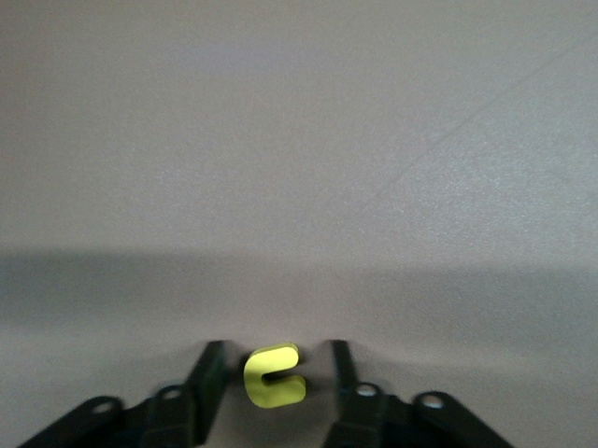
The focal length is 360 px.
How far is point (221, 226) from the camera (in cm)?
16.3
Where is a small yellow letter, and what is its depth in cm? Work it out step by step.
Pixel: (268, 359)
Opposite edges: (267, 348), (280, 406)
Size in the image = √((280 - 267)² + (406 - 348)²) = 59 px
Physical size ≈ 2.5 cm
Depth = focal length · physical size / size in the image = 360 · 2.5 / 59 = 15.3 cm
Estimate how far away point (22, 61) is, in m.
0.169
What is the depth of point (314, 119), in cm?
16.4
